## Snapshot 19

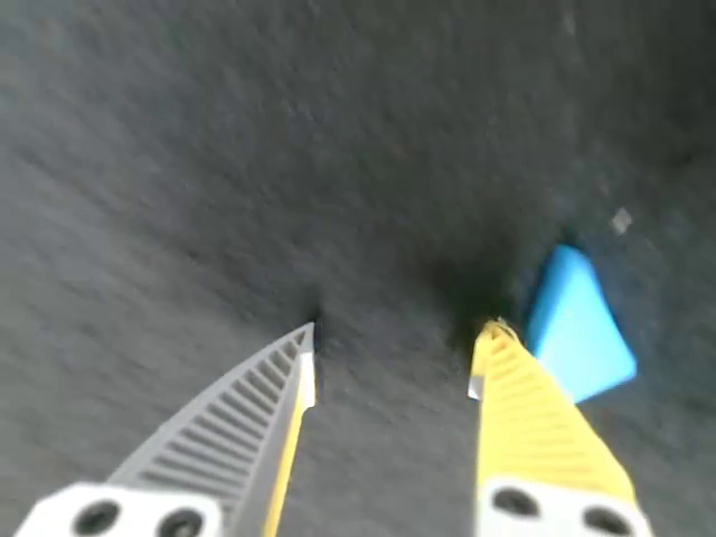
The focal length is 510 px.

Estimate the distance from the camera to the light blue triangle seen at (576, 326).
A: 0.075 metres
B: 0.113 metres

B: 0.113 metres

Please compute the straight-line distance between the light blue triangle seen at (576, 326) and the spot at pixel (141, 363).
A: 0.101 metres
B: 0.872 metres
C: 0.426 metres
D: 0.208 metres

A: 0.101 metres

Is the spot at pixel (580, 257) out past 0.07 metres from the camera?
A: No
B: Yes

B: Yes

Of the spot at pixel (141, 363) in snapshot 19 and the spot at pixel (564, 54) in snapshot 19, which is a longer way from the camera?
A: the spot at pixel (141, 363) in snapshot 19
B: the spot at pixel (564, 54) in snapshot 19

A: the spot at pixel (141, 363) in snapshot 19

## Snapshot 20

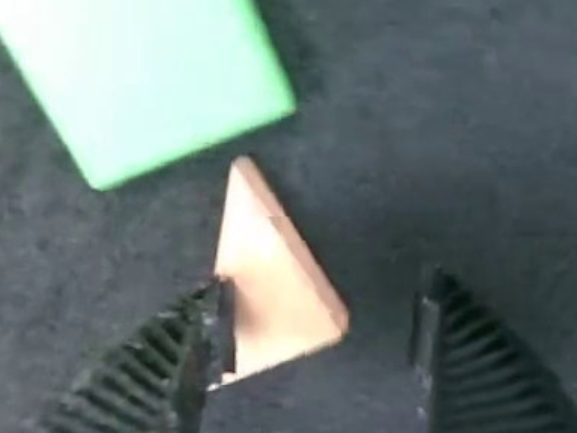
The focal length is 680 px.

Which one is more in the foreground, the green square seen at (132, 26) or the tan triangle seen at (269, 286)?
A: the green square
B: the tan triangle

A: the green square

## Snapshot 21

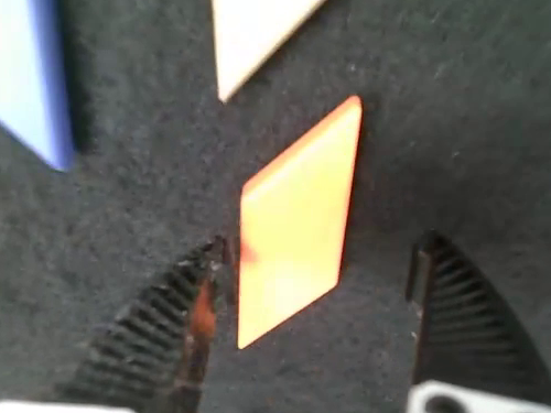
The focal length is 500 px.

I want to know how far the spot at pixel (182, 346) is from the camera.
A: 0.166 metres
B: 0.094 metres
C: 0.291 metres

B: 0.094 metres

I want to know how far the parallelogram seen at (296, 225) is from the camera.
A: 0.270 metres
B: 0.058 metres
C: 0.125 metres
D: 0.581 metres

C: 0.125 metres

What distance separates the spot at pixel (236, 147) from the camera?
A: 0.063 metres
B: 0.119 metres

B: 0.119 metres

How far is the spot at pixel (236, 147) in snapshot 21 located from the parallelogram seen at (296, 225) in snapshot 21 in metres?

0.025 metres

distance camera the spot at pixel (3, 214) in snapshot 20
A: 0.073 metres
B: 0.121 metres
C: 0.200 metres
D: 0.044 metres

B: 0.121 metres

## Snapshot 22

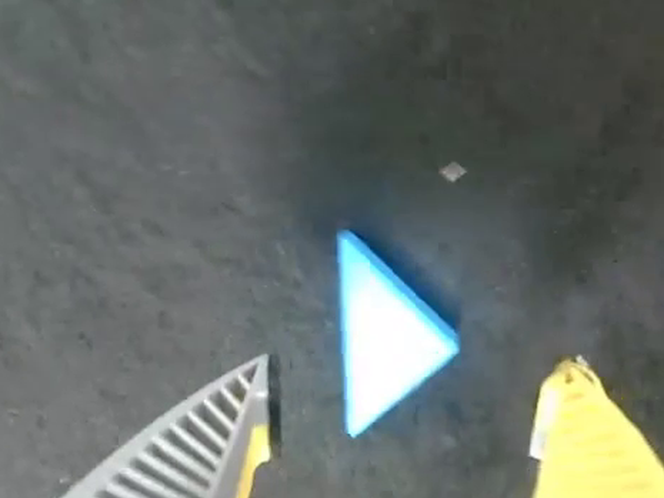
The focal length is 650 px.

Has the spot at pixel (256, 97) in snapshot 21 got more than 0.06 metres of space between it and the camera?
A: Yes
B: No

A: Yes

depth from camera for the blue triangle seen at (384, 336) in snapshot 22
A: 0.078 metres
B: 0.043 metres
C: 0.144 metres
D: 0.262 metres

C: 0.144 metres

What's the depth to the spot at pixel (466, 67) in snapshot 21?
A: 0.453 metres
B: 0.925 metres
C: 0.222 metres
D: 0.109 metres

D: 0.109 metres

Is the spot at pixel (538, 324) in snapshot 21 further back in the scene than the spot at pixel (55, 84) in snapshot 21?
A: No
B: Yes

B: Yes

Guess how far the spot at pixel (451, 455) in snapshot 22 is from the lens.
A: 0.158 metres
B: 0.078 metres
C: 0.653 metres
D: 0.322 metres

A: 0.158 metres

